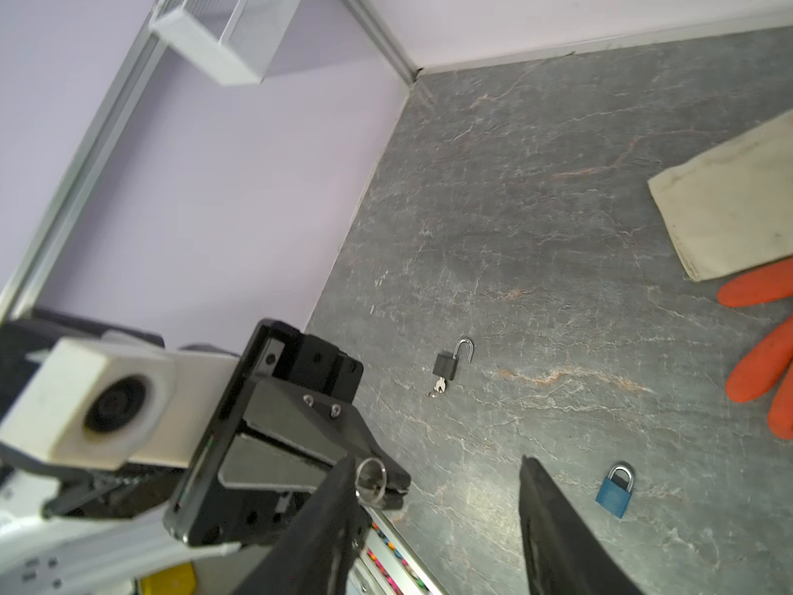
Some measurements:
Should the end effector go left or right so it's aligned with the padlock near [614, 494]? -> For the padlock near [614, 494], it's right.
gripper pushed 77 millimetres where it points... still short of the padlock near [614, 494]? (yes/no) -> Yes
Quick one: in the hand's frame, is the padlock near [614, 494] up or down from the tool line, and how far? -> Go 227 millimetres down.
